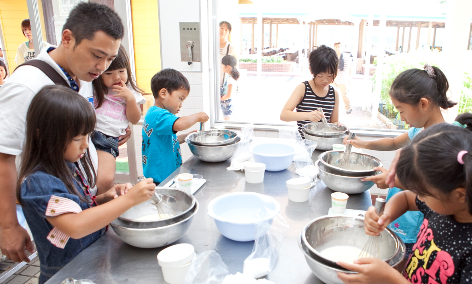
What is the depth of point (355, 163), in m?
1.759
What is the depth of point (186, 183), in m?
1.485
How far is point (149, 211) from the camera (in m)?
1.280
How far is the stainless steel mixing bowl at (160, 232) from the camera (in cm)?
102.8
